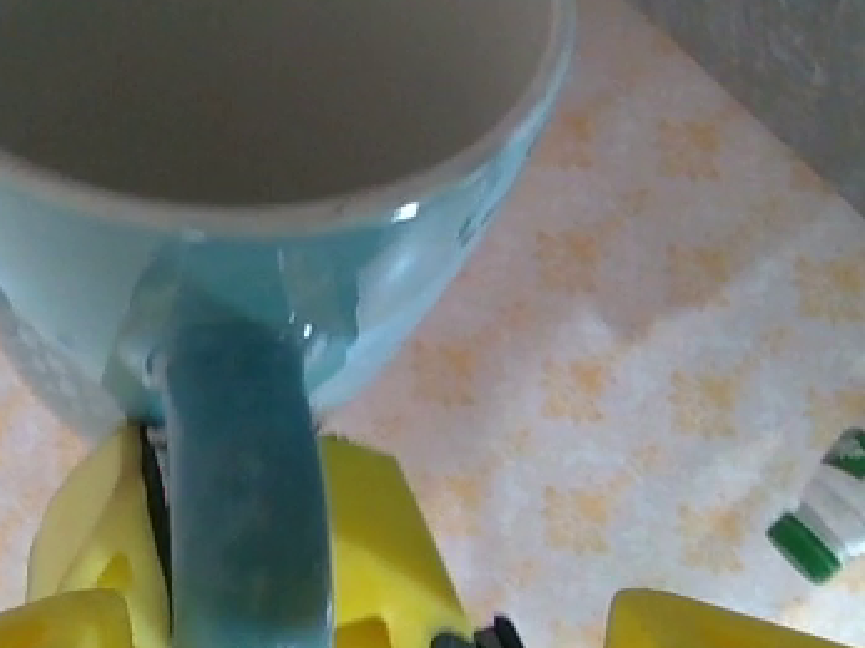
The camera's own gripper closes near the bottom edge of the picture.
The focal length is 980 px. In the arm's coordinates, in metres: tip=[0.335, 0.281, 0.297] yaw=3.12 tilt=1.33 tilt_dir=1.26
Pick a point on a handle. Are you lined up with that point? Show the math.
Handle: at (245, 552)
Spot straight below the gripper: (370, 635)
Offset right in the image ≈ -0.014 m
Offset up in the image ≈ -0.002 m
Image right, in the arm's axes = (cos(yaw), sin(yaw)) = (cos(3.12), sin(3.12)) = (-1.000, 0.022)
Image up, in the arm's axes = (-sin(yaw), cos(yaw)) = (-0.022, -1.000)
Move = offset right * image right + offset up * image up = -0.014 * (-1.000, 0.022) + (-0.002) * (-0.022, -1.000) = (0.014, 0.002) m
Target = tip + move = (0.335, 0.281) + (0.014, 0.002) = (0.349, 0.283) m
Distance to move = sqrt(0.014^2 + 0.002^2) = 0.014 m
Lined up (within 0.02 m)? 0.014 < 0.02, so yes
